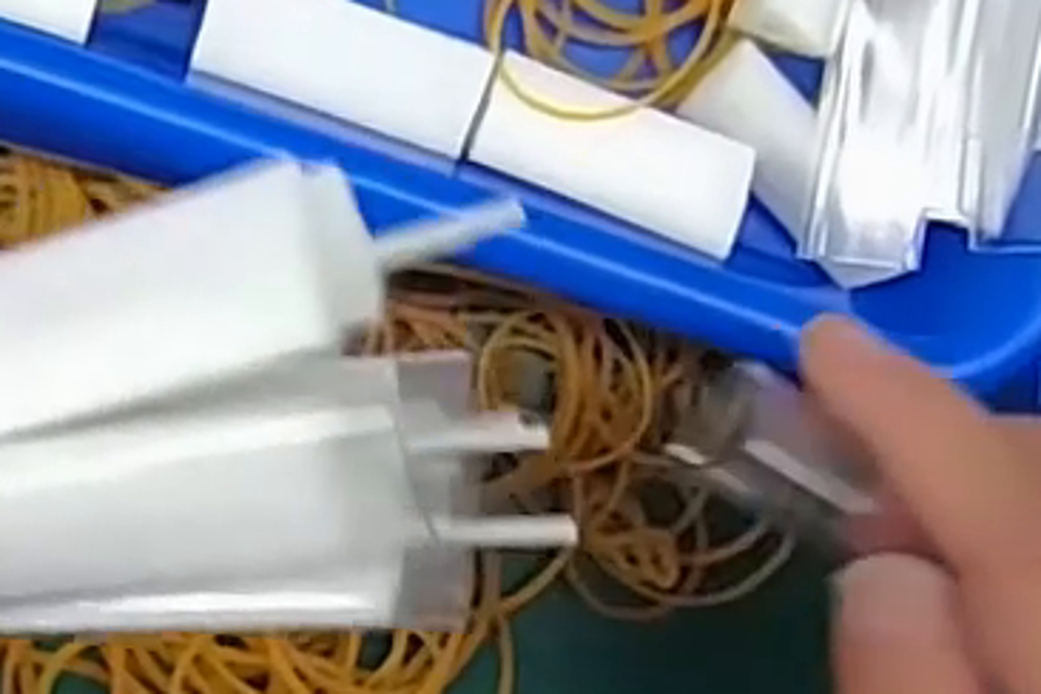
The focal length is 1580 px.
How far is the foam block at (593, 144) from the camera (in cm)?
25.8
